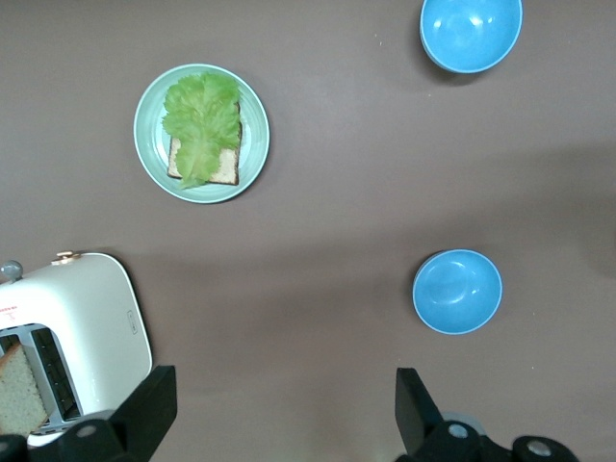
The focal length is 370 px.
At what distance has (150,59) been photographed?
0.545 metres

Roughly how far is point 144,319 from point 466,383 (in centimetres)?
55.6

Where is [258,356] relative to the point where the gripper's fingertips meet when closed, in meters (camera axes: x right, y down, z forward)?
(-0.079, 0.143, 0.465)

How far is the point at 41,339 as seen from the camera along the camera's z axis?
1.566 feet

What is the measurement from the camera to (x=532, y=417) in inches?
25.49

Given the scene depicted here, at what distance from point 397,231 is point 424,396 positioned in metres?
0.478

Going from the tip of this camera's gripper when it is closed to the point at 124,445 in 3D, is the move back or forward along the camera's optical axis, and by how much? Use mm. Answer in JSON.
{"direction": "back", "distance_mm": 54}

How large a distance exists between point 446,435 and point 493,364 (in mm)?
616

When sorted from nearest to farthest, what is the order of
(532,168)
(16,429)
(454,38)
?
(16,429)
(454,38)
(532,168)

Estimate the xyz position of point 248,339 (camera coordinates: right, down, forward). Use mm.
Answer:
(-104, 174, 624)

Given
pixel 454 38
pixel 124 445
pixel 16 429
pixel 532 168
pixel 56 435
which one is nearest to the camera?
pixel 124 445

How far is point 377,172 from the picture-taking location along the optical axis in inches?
22.58

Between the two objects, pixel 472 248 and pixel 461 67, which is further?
pixel 472 248

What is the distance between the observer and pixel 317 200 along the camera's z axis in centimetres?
58.2

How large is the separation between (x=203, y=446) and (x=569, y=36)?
0.883m

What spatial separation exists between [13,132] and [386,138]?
0.568 metres

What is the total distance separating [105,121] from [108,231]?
0.169 meters

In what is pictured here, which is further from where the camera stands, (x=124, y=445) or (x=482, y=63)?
(x=482, y=63)

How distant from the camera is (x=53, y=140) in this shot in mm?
567

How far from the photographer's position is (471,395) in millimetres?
641

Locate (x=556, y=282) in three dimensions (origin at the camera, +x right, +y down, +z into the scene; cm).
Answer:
(40.1, 7.7, 60.3)

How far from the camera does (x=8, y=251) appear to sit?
0.598 m

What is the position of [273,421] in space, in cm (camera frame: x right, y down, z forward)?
(-6.5, 32.7, 65.2)

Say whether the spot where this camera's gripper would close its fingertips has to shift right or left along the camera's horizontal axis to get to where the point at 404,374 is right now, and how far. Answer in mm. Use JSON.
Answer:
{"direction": "right", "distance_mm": 46}

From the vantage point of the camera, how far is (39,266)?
60.2 centimetres

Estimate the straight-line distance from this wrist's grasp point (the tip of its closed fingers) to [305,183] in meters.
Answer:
0.437
